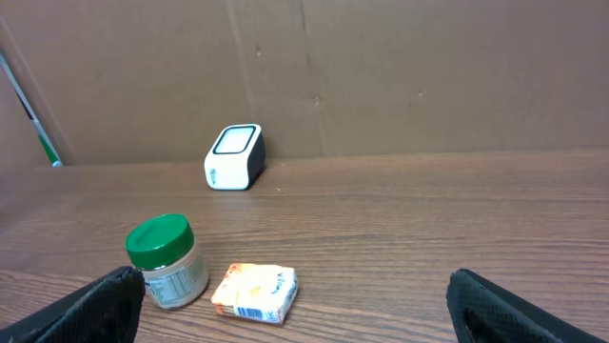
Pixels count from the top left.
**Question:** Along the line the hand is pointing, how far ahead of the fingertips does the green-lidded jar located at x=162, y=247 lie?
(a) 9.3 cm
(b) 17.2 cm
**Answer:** (b) 17.2 cm

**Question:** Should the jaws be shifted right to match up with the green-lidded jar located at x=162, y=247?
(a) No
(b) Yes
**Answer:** (a) No

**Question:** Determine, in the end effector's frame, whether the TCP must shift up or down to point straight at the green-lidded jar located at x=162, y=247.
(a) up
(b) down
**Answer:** (b) down

